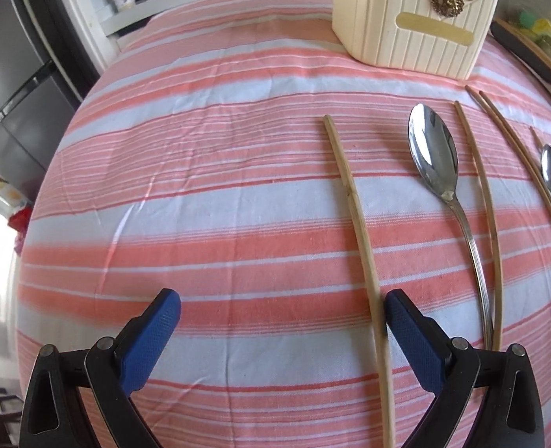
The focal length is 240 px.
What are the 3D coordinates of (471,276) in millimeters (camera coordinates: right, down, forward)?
(113, 31, 104)

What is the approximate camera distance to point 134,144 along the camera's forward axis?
165 mm

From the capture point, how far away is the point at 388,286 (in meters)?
0.11

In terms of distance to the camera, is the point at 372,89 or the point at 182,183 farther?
the point at 372,89

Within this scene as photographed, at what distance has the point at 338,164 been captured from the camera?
0.14 meters

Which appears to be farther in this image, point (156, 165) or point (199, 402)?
point (156, 165)

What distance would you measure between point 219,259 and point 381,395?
0.351ft

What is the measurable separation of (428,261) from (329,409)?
0.301 feet

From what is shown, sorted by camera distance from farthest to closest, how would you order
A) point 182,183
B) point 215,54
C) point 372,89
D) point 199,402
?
1. point 215,54
2. point 372,89
3. point 182,183
4. point 199,402

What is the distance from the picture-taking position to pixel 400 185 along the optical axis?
13.2cm

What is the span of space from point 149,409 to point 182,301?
6.8cm

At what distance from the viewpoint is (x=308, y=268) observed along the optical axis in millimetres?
117

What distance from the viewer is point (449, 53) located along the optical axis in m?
0.15

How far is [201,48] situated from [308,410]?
0.34 meters

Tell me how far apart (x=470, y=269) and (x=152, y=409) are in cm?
19.4

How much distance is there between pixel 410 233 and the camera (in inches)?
4.69

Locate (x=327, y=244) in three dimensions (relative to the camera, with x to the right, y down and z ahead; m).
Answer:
(0.026, 0.010, 0.121)

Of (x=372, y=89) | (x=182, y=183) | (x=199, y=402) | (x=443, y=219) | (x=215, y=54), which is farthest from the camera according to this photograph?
(x=215, y=54)

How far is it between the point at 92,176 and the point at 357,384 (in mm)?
231

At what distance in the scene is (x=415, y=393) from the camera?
0.275 feet

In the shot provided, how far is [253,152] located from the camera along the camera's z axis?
14.8 centimetres

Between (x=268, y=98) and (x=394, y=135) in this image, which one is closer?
(x=394, y=135)

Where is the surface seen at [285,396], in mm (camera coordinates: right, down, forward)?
(4, 79, 92)
